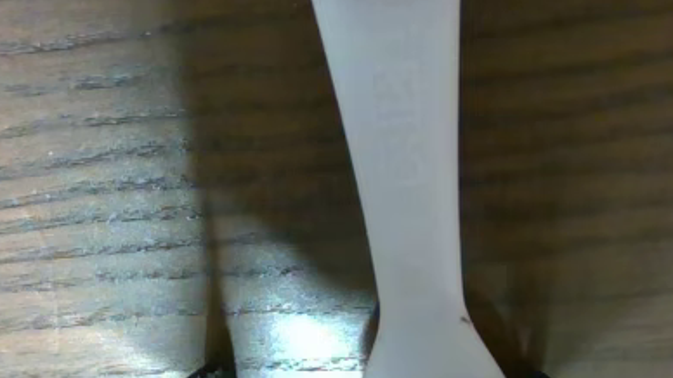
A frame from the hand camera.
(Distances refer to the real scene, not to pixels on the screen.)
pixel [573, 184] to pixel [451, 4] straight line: 3.1 cm.
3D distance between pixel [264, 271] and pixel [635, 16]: 6.2 cm.
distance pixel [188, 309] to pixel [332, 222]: 2.8 cm.
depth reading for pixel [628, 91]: 7.1 cm.
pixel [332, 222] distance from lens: 8.3 cm.
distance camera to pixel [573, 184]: 7.7 cm.
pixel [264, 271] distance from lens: 8.7 cm.
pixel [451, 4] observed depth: 6.5 cm.
